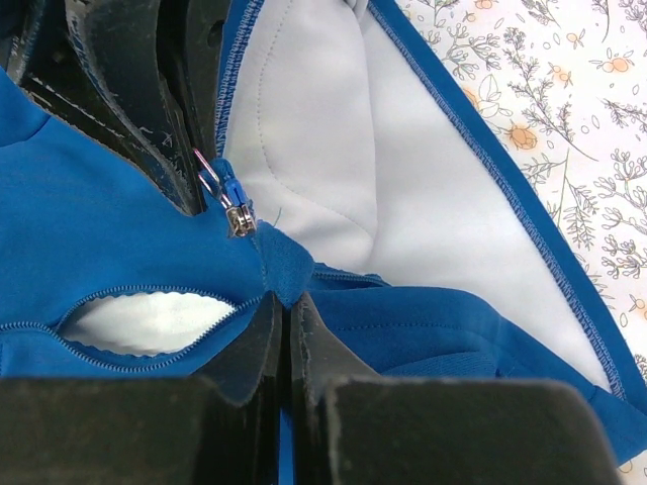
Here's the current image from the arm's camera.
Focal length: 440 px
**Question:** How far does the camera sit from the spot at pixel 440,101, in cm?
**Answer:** 34.3 centimetres

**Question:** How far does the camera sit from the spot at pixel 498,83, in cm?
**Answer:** 35.4 centimetres

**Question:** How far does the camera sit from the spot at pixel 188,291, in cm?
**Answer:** 27.0 centimetres

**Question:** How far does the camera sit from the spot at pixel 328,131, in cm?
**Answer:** 24.4 centimetres

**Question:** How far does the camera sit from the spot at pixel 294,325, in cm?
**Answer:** 10.9 centimetres

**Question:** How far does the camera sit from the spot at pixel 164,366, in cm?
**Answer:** 24.8 centimetres

